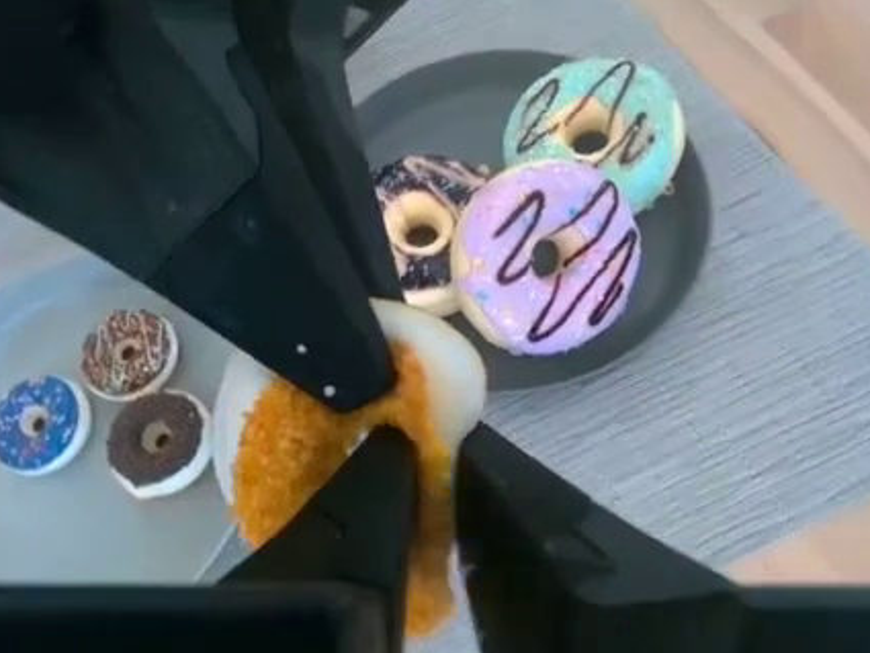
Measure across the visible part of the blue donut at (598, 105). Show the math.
Real size ≈ 8.0 cm
Edge pixels: (523, 96), (681, 153)
Size in pixels = √((681 - 523)² + (153 - 96)²) = 168 px
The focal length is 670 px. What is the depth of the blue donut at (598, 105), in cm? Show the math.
Depth = focal length · real size / size in pixels = 670 · 8.0 / 168 = 31.9 cm
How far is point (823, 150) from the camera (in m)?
0.327
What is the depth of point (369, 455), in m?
0.090
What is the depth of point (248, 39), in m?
0.102
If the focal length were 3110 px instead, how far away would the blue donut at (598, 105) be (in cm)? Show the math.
Depth = focal length · real size / size in pixels = 3110 · 8.0 / 168 = 148.1 cm
